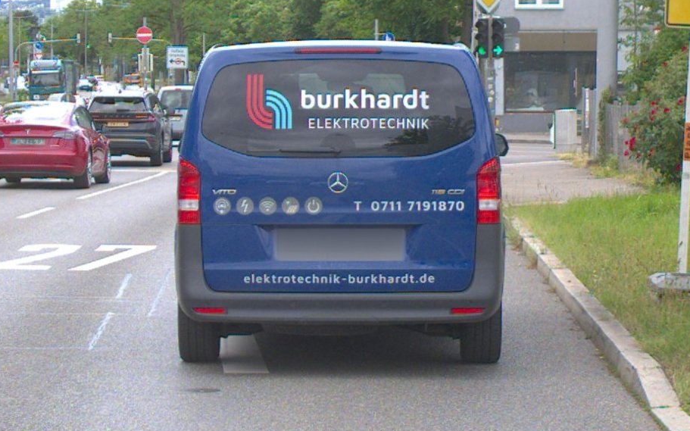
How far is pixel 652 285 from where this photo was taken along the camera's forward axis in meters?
19.7

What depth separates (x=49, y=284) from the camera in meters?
21.1

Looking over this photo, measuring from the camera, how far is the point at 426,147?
13852 mm

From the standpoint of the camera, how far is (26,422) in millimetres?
12385

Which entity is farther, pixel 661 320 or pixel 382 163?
pixel 661 320

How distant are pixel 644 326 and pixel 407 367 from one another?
2435 mm

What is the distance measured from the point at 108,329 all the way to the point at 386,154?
4.22 m

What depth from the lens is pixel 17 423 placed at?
40.2 ft

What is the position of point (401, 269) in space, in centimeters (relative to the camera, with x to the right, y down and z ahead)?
(30, 28, 1389)

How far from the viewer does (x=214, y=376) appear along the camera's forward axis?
14548 mm

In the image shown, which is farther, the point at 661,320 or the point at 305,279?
the point at 661,320

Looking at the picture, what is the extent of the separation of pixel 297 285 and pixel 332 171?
63cm

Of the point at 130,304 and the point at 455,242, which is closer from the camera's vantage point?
the point at 455,242

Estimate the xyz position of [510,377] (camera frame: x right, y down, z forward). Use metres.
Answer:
(0.93, 0.90, 14.67)

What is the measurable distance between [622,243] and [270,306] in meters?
10.4

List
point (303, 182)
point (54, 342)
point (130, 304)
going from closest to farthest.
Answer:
point (303, 182), point (54, 342), point (130, 304)

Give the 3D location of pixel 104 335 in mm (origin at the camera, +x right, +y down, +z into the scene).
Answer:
(-1573, 780, 17004)

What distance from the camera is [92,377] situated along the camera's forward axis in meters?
14.2

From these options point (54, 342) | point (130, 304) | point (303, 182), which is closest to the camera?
point (303, 182)

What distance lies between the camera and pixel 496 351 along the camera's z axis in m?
14.5

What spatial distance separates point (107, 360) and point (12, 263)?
27.7ft

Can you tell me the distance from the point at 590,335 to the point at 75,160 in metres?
25.2

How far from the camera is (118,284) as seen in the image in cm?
2122
